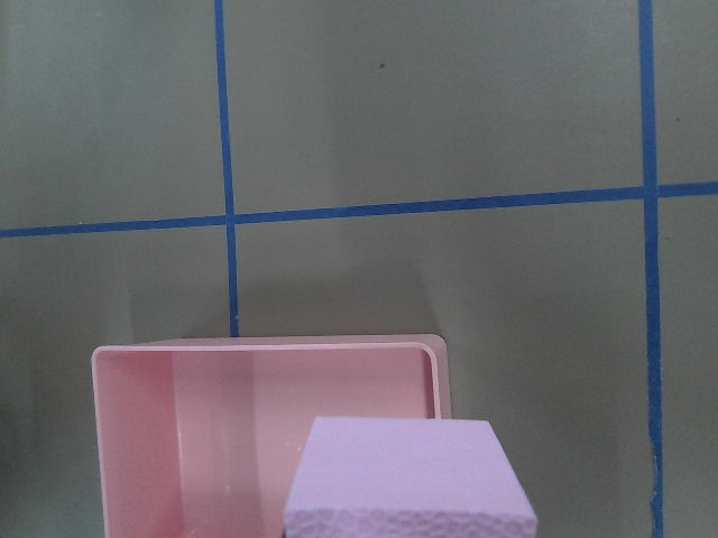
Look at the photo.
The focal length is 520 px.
How far back from the lens is the spot at pixel column 615, row 135 in centimeters? Round it. 43 cm
From this vantage point, how far off is the spot at pixel column 30, row 441 in centimeters? Round it. 65 cm
Compare the spot at pixel column 169, row 258 with the spot at pixel column 385, row 185: which one is closer to the camera? the spot at pixel column 385, row 185
Which is nearer in depth, the spot at pixel column 548, row 460 or the spot at pixel column 181, row 281? the spot at pixel column 548, row 460
From the camera, how far is the spot at pixel column 296, row 165 in centimeters? Round it. 52 cm
